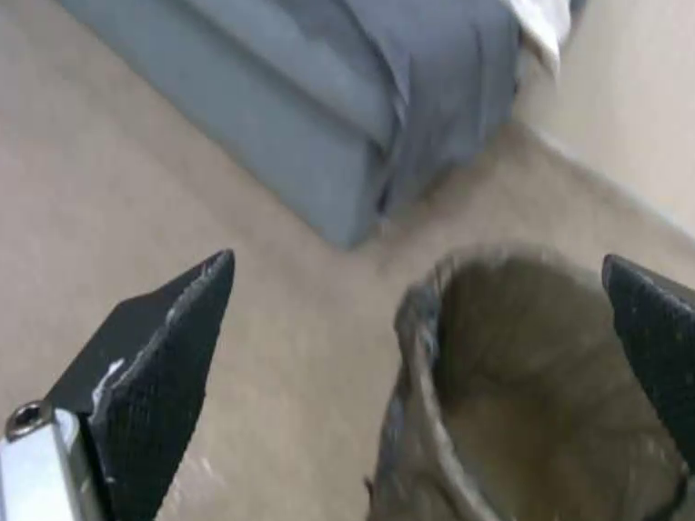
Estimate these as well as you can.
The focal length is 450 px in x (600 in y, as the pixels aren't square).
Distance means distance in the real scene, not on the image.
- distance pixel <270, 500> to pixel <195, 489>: 76 millimeters.
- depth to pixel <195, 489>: 450 millimeters.
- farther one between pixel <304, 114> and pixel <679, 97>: Pixel <679, 97>.
